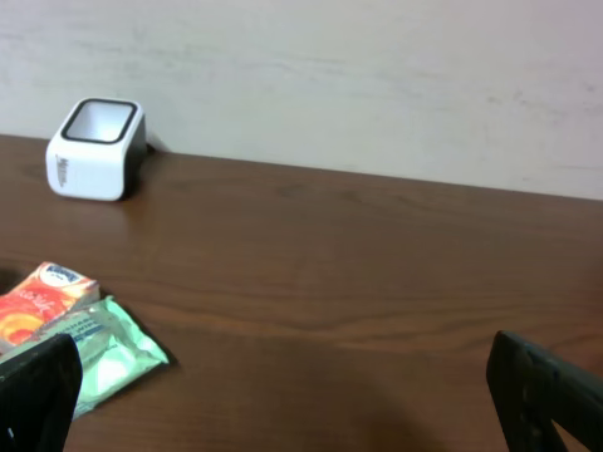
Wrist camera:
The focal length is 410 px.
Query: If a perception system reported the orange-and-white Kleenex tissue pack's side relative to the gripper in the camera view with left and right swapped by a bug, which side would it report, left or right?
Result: right
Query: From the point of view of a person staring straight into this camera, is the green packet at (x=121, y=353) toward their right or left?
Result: right
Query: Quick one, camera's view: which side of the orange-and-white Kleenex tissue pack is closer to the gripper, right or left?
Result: right
